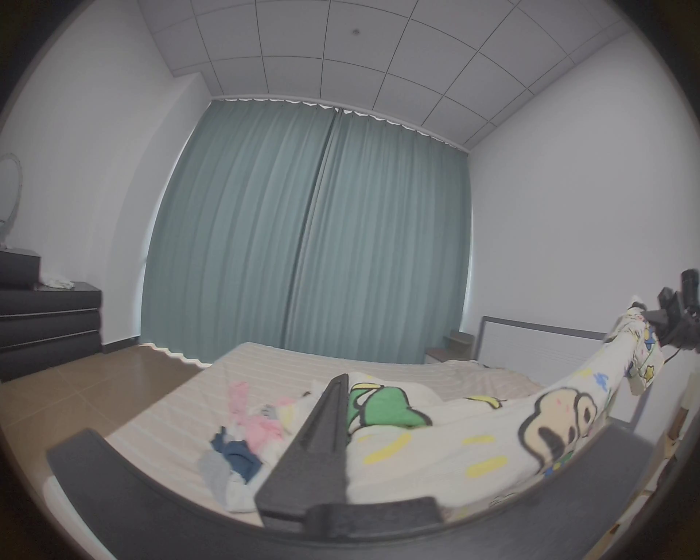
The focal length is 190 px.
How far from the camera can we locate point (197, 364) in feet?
4.495

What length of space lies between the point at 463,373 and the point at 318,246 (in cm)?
150.4

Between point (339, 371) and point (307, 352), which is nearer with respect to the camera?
point (339, 371)

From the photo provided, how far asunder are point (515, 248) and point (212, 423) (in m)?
2.167

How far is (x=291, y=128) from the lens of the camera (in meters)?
1.590

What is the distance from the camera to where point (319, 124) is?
5.383 feet

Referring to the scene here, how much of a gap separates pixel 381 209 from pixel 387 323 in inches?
41.67

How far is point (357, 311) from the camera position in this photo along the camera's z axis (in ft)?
5.329

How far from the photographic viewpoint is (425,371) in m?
1.242

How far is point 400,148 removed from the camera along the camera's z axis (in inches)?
70.45

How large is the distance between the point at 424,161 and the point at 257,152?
5.825ft

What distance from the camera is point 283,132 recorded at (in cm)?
157.4

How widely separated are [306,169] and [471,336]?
7.331 feet

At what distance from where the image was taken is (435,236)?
70.61 inches

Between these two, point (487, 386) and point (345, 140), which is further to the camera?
point (345, 140)

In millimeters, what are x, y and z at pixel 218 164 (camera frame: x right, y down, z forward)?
(-1299, -1148, 1457)

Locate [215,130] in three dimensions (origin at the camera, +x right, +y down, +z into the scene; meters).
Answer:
(-1.474, -1.644, 1.456)

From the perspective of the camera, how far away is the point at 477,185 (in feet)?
5.924

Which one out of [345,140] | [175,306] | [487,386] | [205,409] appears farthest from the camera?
[345,140]

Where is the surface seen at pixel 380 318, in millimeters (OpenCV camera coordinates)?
(273, 344, 1655)

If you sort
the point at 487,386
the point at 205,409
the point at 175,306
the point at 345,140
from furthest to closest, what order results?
the point at 345,140 → the point at 175,306 → the point at 487,386 → the point at 205,409

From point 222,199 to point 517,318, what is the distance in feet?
8.939
